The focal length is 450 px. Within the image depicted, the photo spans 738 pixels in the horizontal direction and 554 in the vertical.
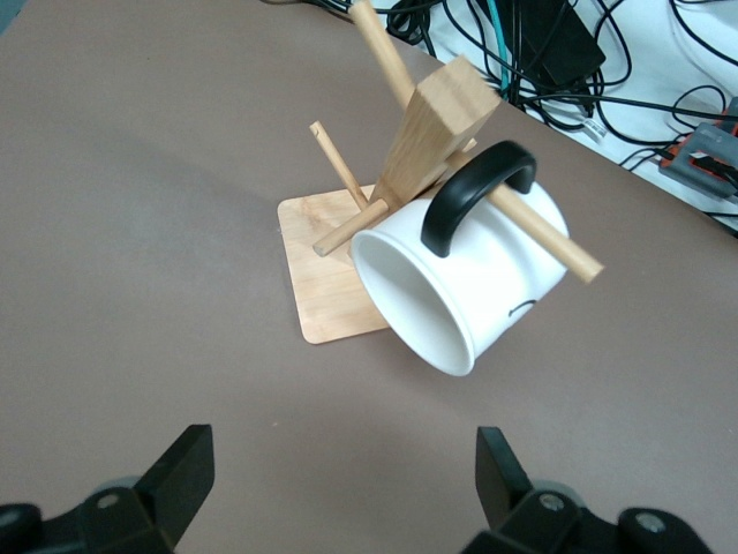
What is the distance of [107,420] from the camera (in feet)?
1.467

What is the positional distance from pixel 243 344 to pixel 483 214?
1.110 ft

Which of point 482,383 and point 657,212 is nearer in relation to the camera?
point 482,383

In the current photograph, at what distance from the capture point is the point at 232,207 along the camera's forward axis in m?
0.496

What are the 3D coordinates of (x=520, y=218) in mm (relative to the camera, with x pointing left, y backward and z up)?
(-62, -186, 26)

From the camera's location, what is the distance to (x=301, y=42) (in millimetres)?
535

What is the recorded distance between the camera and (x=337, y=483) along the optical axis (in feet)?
1.533

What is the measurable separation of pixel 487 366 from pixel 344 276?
0.191m

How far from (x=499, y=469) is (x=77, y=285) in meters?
0.485

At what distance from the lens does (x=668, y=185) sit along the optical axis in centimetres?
57.7

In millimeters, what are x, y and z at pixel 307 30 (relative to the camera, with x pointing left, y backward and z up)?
(79, -537, 304)

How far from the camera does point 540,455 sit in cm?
50.0

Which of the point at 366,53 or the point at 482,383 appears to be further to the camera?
the point at 366,53

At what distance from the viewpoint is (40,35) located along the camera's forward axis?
1.626 ft

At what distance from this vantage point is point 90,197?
0.477 meters

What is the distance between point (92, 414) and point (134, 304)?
0.383ft

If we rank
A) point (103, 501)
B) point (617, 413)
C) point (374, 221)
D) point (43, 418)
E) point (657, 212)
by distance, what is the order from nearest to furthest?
point (103, 501) < point (374, 221) < point (43, 418) < point (617, 413) < point (657, 212)
